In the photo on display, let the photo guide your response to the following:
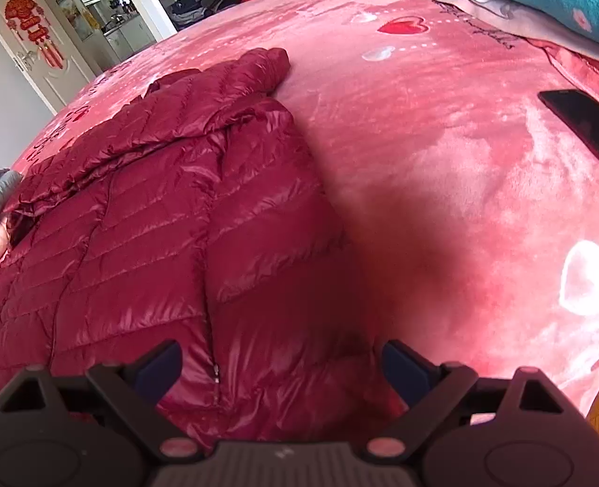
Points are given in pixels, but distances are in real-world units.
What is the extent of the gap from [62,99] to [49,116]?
0.196 meters

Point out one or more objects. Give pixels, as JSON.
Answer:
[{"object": "dark phone", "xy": [594, 125]}]

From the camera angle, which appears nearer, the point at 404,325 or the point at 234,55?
the point at 404,325

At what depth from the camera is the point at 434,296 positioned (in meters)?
0.188

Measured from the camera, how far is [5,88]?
1.593 metres

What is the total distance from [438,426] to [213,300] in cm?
15.9

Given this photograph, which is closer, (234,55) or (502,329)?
(502,329)

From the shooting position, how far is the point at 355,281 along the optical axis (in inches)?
7.08

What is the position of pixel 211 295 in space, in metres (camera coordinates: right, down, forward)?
(-0.052, 0.030, 0.203)

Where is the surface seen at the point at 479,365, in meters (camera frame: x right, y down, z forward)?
(0.100, 0.066, 0.168)

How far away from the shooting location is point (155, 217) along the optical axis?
28.2 centimetres

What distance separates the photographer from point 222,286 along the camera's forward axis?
20.1 centimetres

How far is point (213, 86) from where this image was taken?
36.3cm

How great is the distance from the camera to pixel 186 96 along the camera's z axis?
375 millimetres

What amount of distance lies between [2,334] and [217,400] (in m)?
0.285

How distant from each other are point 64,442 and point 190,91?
407mm

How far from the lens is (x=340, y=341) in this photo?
161mm

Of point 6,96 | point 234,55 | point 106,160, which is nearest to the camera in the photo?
point 106,160
